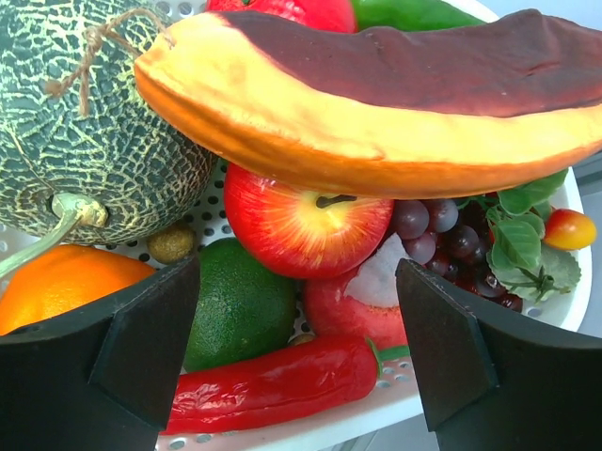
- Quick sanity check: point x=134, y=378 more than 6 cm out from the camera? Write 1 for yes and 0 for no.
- 1
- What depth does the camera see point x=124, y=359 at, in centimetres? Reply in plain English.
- Point x=124, y=359 has a depth from the camera of 8.9 cm.
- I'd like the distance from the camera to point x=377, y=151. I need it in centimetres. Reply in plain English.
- The range from the camera to point x=377, y=151 is 11.5 cm.
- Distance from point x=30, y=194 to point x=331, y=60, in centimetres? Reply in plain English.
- Straight-line distance, point x=331, y=60 to point x=30, y=194: 12.6 cm.
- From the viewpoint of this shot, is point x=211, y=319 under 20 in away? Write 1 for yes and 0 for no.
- 1
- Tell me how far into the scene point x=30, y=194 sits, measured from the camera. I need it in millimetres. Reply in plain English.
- From where the picture was taken, point x=30, y=194 is about 142 mm away.
